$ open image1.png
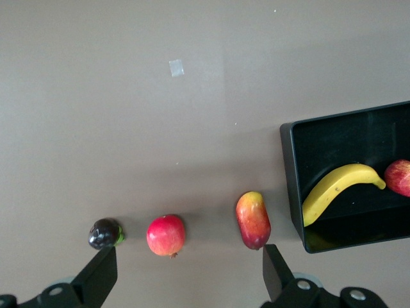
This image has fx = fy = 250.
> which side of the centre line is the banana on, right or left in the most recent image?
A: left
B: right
B: right
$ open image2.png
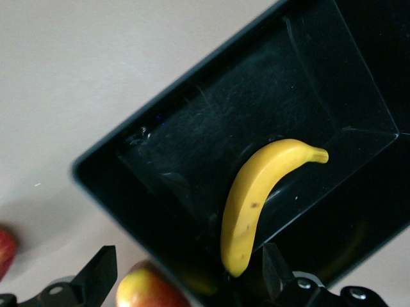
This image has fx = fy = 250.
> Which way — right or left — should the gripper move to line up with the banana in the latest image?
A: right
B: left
A: right
